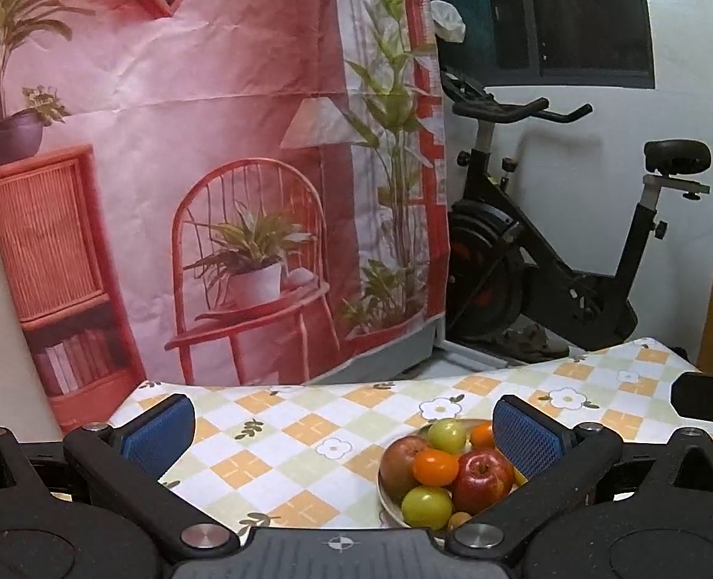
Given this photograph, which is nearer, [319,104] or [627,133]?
[319,104]

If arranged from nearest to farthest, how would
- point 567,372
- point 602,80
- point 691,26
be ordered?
point 567,372
point 691,26
point 602,80

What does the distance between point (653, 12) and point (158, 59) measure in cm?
144.9

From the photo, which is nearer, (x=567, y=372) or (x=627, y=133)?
(x=567, y=372)

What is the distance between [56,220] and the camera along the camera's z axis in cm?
70.4

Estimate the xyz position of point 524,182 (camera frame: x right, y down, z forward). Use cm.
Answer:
(63.4, -40.0, 163.7)

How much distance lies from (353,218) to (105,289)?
0.663m

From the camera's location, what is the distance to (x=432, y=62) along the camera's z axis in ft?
4.263

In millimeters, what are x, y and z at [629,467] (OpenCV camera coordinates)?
(56, 36, 78)

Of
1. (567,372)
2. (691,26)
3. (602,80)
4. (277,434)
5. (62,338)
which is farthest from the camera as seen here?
(602,80)

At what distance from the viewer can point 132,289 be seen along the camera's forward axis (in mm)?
841

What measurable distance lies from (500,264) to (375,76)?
0.723m

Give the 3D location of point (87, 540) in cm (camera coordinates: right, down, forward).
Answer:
(-3.8, 3.6, 5.1)

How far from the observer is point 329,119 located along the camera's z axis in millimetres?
1097

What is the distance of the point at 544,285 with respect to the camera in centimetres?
141.8

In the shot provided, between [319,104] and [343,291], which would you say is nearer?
[319,104]

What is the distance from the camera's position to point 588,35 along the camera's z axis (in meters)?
1.348

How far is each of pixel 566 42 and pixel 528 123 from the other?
367 millimetres

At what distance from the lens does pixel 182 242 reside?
2.958ft

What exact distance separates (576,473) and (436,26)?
76.46 inches

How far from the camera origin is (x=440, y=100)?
4.427ft

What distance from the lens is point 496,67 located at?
1716 mm

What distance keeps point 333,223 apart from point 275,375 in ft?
1.356
